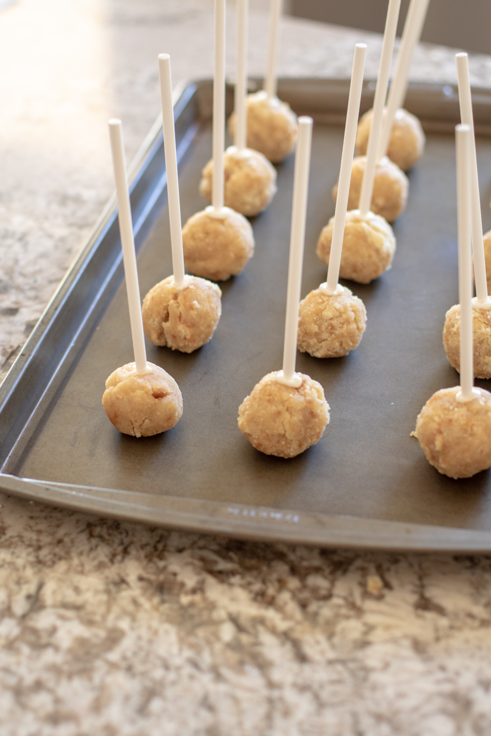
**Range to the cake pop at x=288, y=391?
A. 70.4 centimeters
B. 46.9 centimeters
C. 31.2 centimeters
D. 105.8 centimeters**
B.

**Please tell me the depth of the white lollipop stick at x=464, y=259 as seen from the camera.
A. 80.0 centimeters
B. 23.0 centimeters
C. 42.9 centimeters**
C.

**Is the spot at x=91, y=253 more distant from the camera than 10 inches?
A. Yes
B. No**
A.

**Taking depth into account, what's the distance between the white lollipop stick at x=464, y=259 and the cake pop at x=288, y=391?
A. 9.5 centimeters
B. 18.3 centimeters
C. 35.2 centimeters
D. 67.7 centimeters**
A.

